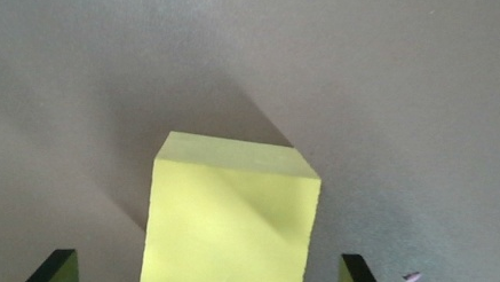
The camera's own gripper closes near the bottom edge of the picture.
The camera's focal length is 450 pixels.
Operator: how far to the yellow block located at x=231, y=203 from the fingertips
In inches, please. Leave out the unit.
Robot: 1
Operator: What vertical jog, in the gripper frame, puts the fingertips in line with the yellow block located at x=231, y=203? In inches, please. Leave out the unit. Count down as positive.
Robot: -1
